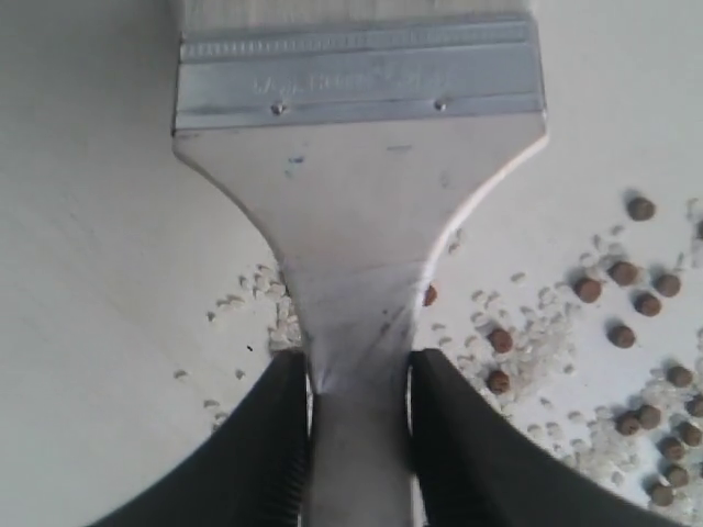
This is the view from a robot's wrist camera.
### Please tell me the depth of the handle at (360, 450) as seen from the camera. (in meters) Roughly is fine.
About 0.10 meters

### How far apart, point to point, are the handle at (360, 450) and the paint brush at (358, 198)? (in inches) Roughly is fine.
About 2 inches

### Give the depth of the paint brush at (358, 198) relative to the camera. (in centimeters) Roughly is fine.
About 10 centimeters

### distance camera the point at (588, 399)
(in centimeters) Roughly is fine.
About 18 centimeters

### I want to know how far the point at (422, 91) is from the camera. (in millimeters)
About 106 millimeters

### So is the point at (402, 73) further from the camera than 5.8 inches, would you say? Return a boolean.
False

